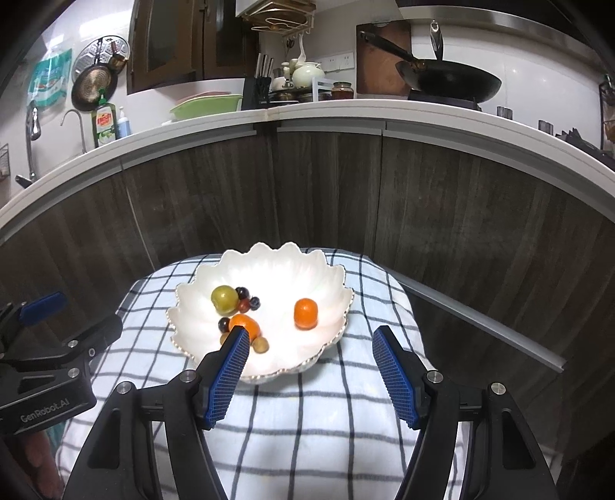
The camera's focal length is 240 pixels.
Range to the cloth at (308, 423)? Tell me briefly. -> About 24 centimeters from the camera.
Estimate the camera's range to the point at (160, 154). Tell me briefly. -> Roughly 45 centimeters from the viewpoint.
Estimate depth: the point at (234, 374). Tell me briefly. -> Maybe 9 centimeters.
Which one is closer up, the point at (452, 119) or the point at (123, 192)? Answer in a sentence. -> The point at (452, 119) is closer.
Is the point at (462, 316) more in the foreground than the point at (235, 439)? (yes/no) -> no
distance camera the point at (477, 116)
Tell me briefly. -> About 24 centimeters.
